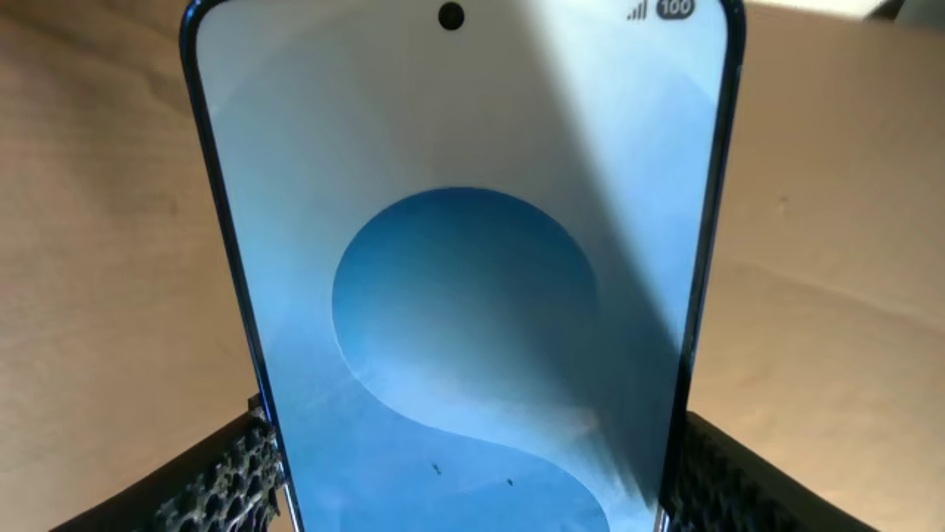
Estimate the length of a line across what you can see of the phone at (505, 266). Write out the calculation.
Physical span ≈ 7.8 cm
Endpoints: (231, 266), (708, 266)
Apparent span = 708 - 231 = 477 px
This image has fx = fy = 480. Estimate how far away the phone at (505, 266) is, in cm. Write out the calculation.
Distance from the camera = focal length × physical span / apparent span = 480 × 7.8 / 477 = 7.8 cm
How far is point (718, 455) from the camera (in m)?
0.075
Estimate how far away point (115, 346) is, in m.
0.186
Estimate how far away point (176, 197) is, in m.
0.187
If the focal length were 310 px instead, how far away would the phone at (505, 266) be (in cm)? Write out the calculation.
Distance from the camera = focal length × physical span / apparent span = 310 × 7.8 / 477 = 5.1 cm
